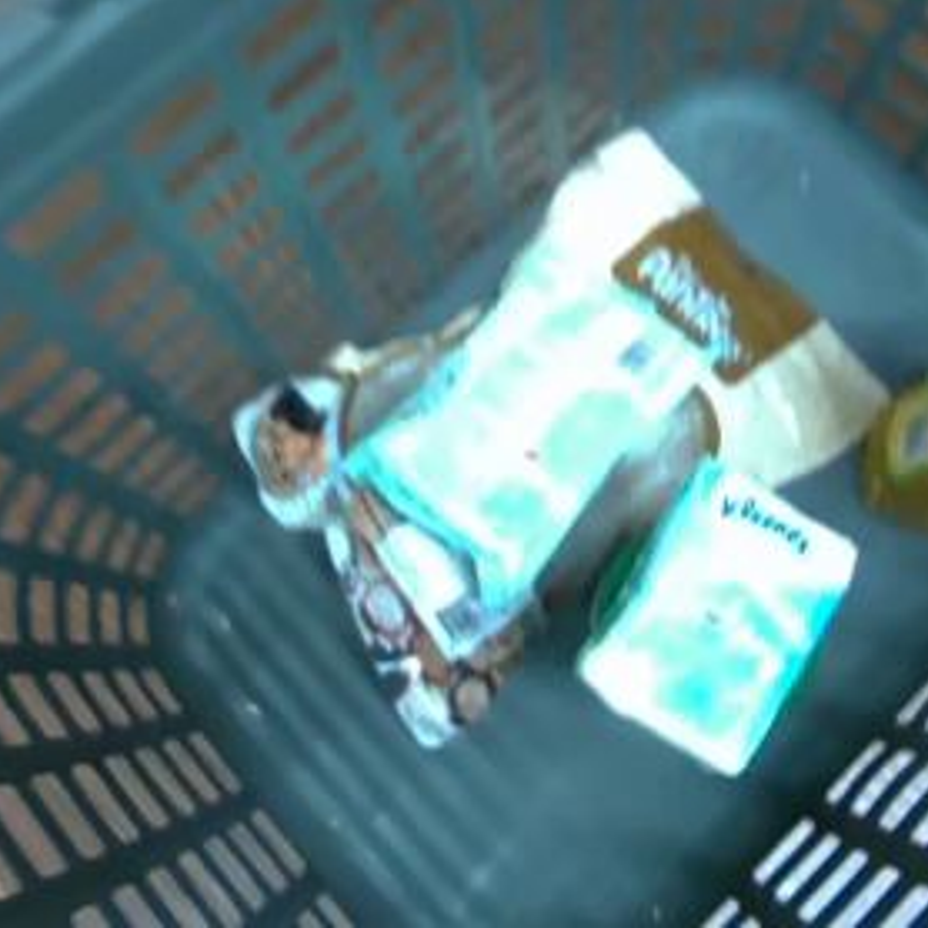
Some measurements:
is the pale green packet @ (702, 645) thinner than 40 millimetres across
no

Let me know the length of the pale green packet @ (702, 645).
Estimated 74 millimetres.

